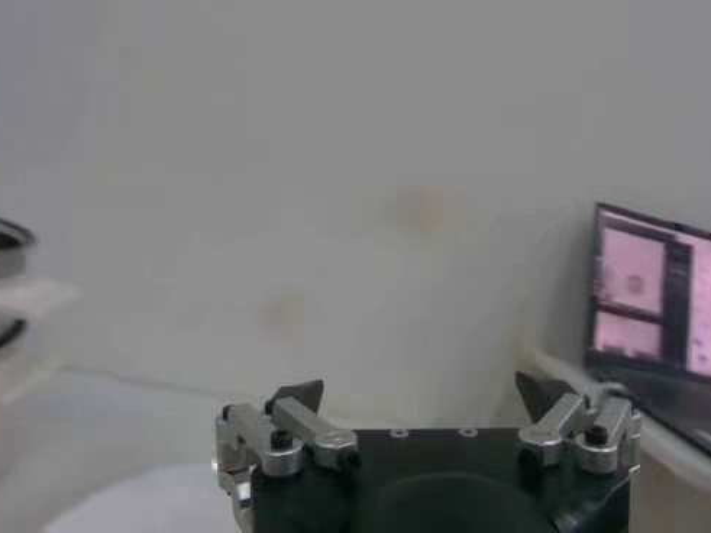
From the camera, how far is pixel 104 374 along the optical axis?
676 millimetres

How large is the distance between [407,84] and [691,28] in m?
0.485

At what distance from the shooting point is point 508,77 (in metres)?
0.696

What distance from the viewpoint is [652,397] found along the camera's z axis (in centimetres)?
55.1

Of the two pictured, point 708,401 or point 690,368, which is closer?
point 708,401

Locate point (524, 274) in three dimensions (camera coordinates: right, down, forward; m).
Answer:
(0.272, 0.013, 0.742)

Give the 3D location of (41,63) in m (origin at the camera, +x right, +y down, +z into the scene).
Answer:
(-0.388, -0.252, 0.631)

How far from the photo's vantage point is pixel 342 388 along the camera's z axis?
28.49 inches

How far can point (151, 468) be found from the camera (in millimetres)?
506

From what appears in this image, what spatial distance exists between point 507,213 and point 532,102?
0.563 feet

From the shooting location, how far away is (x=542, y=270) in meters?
0.745

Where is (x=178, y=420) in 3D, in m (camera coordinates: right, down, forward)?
(-0.218, 0.192, 0.609)

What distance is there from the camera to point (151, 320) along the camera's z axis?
0.677 meters

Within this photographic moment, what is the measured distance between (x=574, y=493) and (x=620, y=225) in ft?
2.263

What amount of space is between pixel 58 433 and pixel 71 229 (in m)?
0.264

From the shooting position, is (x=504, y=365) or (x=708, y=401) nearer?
(x=708, y=401)

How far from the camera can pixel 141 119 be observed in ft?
2.137

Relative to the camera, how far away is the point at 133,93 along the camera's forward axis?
2.122ft

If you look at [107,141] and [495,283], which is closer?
[107,141]

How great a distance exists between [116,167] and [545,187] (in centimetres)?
61.3

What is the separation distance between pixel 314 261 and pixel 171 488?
1.125ft
